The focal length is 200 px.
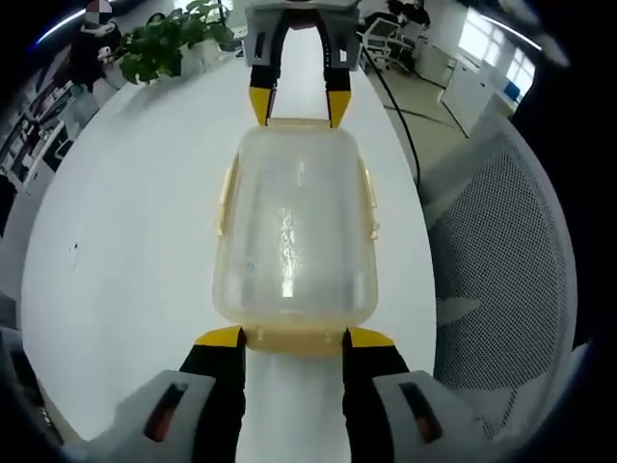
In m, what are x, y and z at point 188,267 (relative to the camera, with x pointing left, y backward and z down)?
(0.131, -0.205, 0.040)

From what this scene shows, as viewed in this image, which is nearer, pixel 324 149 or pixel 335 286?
pixel 335 286

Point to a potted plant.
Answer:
[169, 43]

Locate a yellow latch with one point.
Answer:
(228, 198)

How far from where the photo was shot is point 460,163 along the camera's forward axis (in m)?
0.200

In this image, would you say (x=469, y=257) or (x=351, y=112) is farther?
(x=351, y=112)

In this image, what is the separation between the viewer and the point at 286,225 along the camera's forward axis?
172 millimetres

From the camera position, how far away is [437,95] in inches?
72.86

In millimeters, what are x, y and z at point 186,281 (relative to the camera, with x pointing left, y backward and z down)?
(131, -198, 54)

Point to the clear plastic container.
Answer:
(294, 236)

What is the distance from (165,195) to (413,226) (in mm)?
343

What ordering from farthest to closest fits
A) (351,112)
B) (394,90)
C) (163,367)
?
(394,90)
(351,112)
(163,367)

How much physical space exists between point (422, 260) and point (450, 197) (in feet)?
0.362

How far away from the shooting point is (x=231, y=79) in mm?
395

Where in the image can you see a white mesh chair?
[501,251]

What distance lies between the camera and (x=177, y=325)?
0.582 feet

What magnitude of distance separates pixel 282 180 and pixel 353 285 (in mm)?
111

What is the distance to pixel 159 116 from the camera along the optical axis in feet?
1.128

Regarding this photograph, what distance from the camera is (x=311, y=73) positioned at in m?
0.399

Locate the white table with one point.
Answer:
(125, 241)

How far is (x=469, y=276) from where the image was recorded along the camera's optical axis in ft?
0.637

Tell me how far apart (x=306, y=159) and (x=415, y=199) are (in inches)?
6.54
